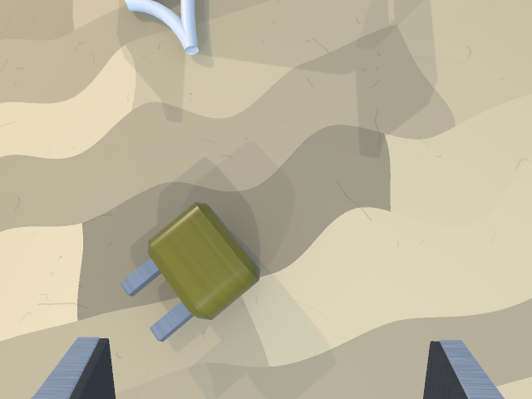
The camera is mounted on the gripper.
Up-down offset from the TCP line to the surface at [286, 125], per the wrist camera, in centimetres? up: 3.0 centimeters
Please say if the charger is on the left or right of the tool. left
Is the surface at [263, 370] within 2.5 centimeters of the gripper's line of approach? no
What is the current distance between the fingertips and the surface at [382, 189], in centimetres? 10.9 centimeters
How far does the surface at [286, 125] sit to either side of the jaws, in centimetres? right: 0.7 centimeters
